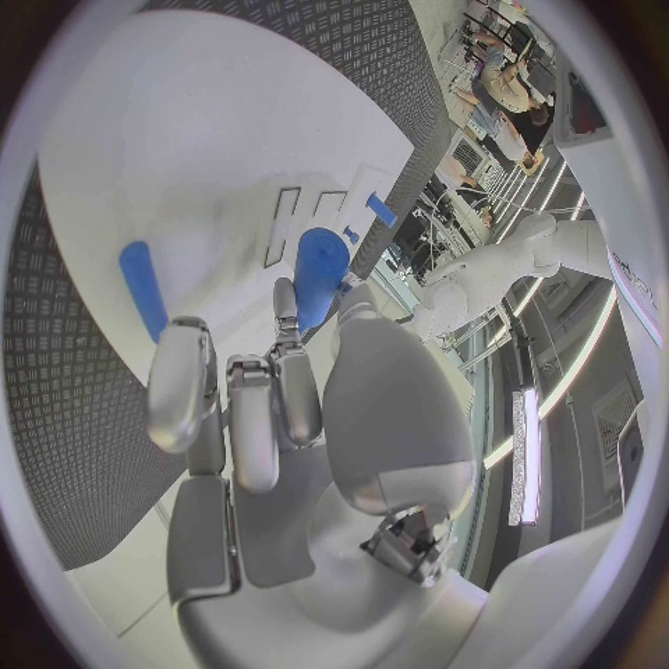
Pixel [251, 245] appears at a camera distance of 4.9 inches.
Pixel [176, 275] appears at a camera distance of 3.4 inches.
Pixel [268, 209] appears at a camera distance of 4.2 inches.
Pixel [477, 307] appears at a camera distance of 11.6 inches.
Pixel [220, 197] appears at a camera distance of 3.2 inches.
Pixel [296, 179] appears at a camera distance of 4.4 inches.
The distance from the camera to pixel [215, 317] is 5.5 inches.
The direct distance between pixel [477, 307] and pixel [268, 209] works out to 14.8 inches.
